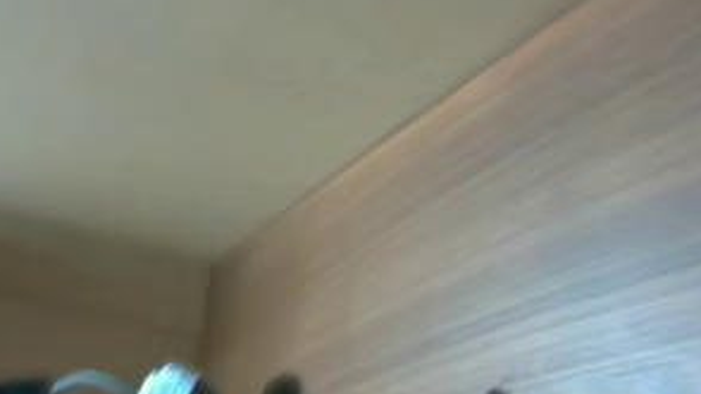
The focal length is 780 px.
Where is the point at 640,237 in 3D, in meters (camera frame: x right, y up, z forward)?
(0.179, -0.025, 0.501)

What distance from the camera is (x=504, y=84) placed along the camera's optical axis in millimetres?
668

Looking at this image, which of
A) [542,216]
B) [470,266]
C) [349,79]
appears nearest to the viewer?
[542,216]

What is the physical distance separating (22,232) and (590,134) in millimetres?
823

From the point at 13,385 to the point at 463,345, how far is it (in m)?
0.34

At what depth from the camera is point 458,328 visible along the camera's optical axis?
63.5 centimetres

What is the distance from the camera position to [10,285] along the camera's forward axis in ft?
3.43

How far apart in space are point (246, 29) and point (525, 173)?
0.26 metres

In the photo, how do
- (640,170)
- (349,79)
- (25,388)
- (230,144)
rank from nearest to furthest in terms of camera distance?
(25,388), (640,170), (349,79), (230,144)

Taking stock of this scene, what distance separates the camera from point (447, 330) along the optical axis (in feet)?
2.12

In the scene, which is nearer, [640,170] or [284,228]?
[640,170]

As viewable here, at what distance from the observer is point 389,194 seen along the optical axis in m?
0.79

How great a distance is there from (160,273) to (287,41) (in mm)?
596

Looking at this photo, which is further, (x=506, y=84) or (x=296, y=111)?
(x=296, y=111)

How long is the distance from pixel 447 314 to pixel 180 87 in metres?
0.33

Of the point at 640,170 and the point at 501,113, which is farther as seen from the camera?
the point at 501,113

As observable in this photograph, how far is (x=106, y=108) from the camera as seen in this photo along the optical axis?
78.6 cm

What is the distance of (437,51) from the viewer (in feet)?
2.23

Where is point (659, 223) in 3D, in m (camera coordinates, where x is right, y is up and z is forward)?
(0.187, -0.016, 0.492)

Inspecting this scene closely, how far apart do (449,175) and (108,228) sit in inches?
23.11

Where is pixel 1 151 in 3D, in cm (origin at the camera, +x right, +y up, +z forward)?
(-41.1, 5.3, 87.3)

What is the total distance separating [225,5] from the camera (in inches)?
24.84

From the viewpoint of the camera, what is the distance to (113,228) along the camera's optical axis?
1091 millimetres
